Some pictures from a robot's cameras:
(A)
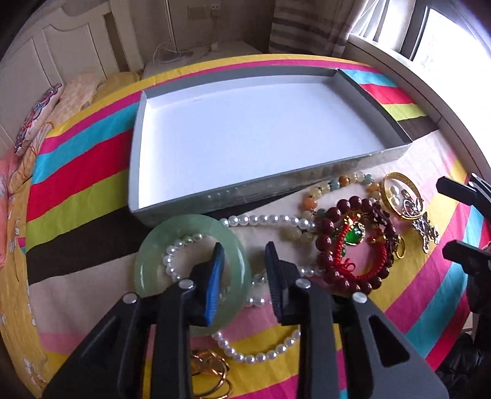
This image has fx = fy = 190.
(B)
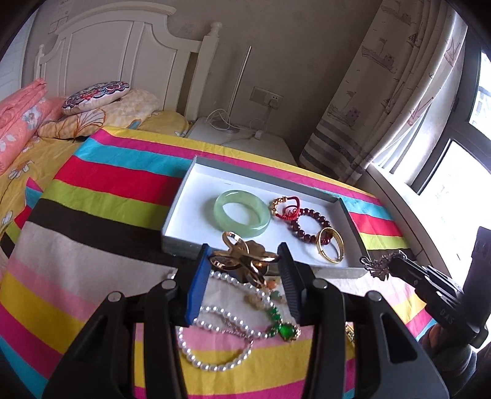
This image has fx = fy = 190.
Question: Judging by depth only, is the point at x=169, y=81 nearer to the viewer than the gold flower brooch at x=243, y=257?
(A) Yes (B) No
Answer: B

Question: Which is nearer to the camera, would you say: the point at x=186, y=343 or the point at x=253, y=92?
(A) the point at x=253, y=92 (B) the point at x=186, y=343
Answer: B

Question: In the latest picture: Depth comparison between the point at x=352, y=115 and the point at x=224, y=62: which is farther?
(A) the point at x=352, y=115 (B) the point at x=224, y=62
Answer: B

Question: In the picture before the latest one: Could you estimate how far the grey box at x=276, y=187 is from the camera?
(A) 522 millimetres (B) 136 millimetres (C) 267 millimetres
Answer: B

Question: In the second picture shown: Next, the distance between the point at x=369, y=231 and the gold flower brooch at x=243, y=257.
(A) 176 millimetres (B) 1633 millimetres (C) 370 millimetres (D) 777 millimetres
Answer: C

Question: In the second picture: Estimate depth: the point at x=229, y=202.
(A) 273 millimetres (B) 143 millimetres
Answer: A

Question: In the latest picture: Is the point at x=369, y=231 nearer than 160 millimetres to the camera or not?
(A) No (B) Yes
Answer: A

